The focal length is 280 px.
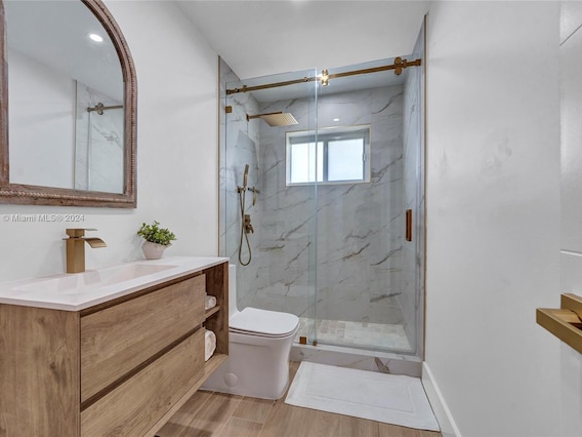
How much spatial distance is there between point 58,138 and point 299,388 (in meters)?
2.01

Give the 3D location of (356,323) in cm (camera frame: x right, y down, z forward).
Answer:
(66, 107, 290)

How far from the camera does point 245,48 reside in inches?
89.6

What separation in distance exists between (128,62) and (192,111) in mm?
595

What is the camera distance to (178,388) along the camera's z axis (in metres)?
1.18

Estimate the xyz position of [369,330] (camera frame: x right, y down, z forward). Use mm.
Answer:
(752, 1082, 2748)

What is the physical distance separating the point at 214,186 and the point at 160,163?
2.19 feet

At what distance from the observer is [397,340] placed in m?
2.54

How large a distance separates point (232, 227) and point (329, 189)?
111 centimetres

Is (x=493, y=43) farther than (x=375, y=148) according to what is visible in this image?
No

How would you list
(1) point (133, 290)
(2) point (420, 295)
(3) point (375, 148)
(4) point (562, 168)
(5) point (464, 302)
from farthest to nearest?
(3) point (375, 148), (2) point (420, 295), (5) point (464, 302), (1) point (133, 290), (4) point (562, 168)

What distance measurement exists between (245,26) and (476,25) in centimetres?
150

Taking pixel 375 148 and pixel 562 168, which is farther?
pixel 375 148

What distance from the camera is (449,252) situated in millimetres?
1527

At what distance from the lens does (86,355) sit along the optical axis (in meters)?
0.74

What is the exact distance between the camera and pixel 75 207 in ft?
3.81

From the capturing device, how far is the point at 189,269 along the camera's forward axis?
1250mm

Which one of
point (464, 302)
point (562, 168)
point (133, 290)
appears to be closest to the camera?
point (562, 168)

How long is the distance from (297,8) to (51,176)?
1.74m

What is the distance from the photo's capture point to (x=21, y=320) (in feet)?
2.44

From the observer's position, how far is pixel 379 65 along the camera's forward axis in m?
2.61

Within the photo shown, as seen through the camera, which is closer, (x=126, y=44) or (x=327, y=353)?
(x=126, y=44)

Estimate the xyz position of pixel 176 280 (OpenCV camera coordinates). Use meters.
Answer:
(-0.48, 0.26, 1.17)
